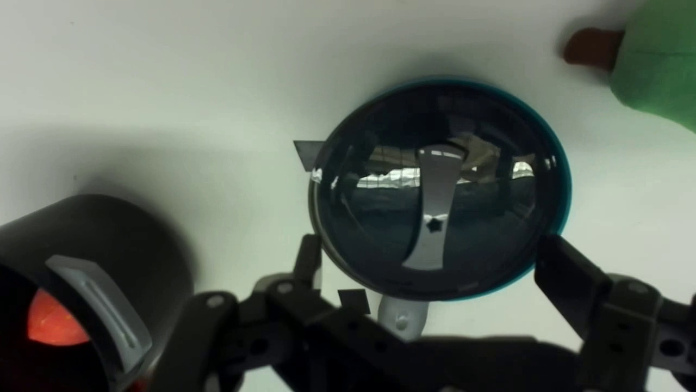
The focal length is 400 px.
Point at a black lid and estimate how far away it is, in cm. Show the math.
Location: (404, 202)
Opposite edges: (309, 190), (570, 190)
Size in pixels = 570 - 309 = 261 px
Real size ≈ 11.3 cm
Depth = focal length * real size / size in pixels = 400 * 11.3 / 261 = 17.3 cm
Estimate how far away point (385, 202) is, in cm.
18.1
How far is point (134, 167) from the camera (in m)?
0.236
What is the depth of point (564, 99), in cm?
17.8
